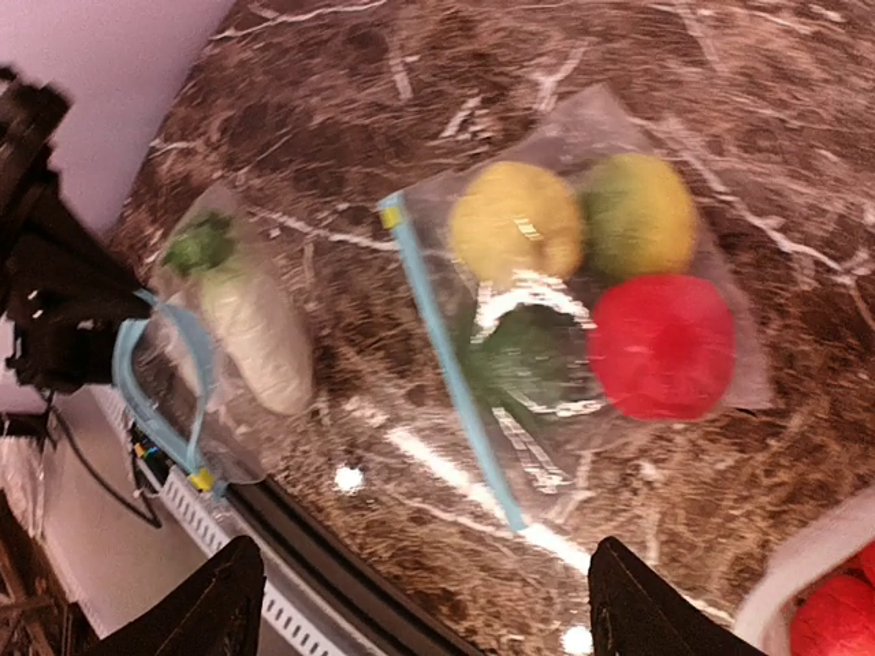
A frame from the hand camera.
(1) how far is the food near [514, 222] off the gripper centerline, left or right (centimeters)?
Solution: 4.2cm right
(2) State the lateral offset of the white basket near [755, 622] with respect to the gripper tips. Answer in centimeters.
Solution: 17.6cm right
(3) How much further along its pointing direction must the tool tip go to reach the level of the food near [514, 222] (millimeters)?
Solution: 155mm
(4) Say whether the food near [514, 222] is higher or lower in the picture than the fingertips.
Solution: higher
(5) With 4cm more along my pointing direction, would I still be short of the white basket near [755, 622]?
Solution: no
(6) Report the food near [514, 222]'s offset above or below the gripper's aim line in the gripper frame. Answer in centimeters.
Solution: 4.0cm up
